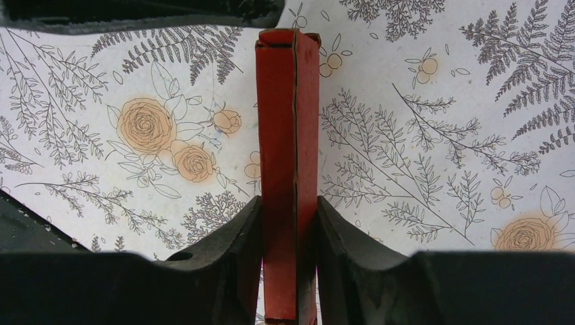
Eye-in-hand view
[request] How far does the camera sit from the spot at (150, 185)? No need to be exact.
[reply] about 214 millimeters
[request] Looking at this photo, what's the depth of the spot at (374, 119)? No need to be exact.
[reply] about 197 millimeters
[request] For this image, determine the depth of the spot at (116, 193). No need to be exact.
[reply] about 217 millimeters
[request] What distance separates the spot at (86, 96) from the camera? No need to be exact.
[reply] about 197 millimeters
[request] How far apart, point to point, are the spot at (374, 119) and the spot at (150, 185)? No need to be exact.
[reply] about 166 millimeters
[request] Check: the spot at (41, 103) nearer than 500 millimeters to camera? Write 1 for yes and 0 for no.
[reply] 1
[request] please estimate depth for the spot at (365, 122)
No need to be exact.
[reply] about 198 millimeters
